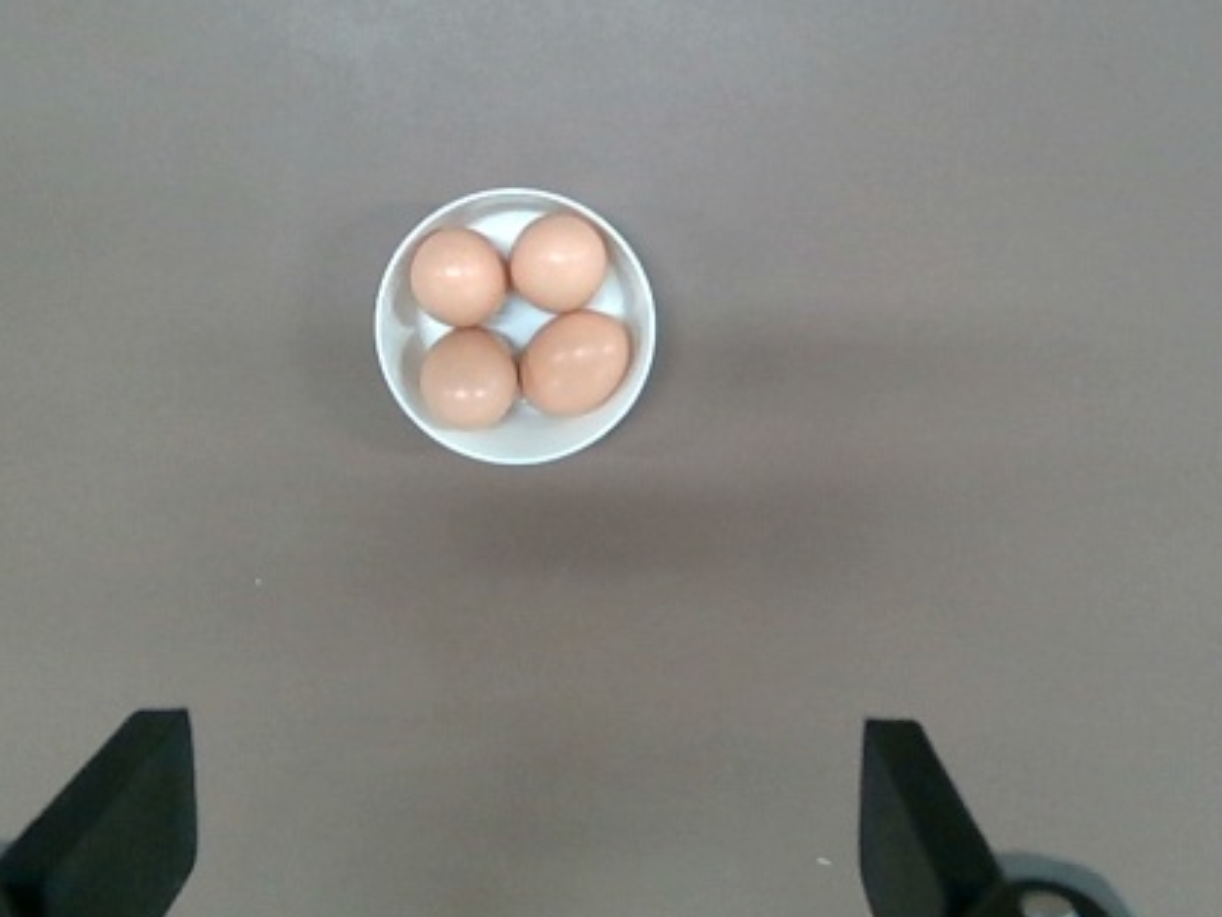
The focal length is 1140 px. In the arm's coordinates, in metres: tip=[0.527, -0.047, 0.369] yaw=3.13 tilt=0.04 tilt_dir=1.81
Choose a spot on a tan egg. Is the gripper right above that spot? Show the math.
Tan egg: at (577, 360)
Going straight down, the gripper lands at: (572, 351)
Offset right in the picture ≈ 0.002 m
Offset up in the picture ≈ -0.003 m
Picture right, in the arm's axes = (cos(yaw), sin(yaw)) = (cos(3.13), sin(3.13)) = (-1.000, 0.012)
Picture up, in the arm's axes = (-sin(yaw), cos(yaw)) = (-0.012, -1.000)
Move = offset right · picture right + offset up · picture up = 0.002 · (-1.000, 0.012) + (-0.003) · (-0.012, -1.000) = (-0.002, 0.003) m
Goal = tip + move = (0.527, -0.047) + (-0.002, 0.003) = (0.525, -0.044) m
Length of the move = √((-0.002)² + 0.003²) = 0.004 m
Lined up (within 0.02 m)? 0.004 < 0.02, so yes
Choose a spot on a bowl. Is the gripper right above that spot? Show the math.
Bowl: at (530, 439)
Going straight down, the gripper lands at: (572, 351)
Offset right in the picture ≈ -0.020 m
Offset up in the picture ≈ -0.039 m
Picture right, in the arm's axes = (cos(yaw), sin(yaw)) = (cos(3.13), sin(3.13)) = (-1.000, 0.012)
Picture up, in the arm's axes = (-sin(yaw), cos(yaw)) = (-0.012, -1.000)
Move = offset right · picture right + offset up · picture up = -0.020 · (-1.000, 0.012) + (-0.039) · (-0.012, -1.000) = (0.020, 0.039) m
Goal = tip + move = (0.527, -0.047) + (0.020, 0.039) = (0.547, -0.008) m
Length of the move = √(0.020² + 0.039²) = 0.044 m
Lined up (within 0.02 m)? 0.044 ≥ 0.02, so no
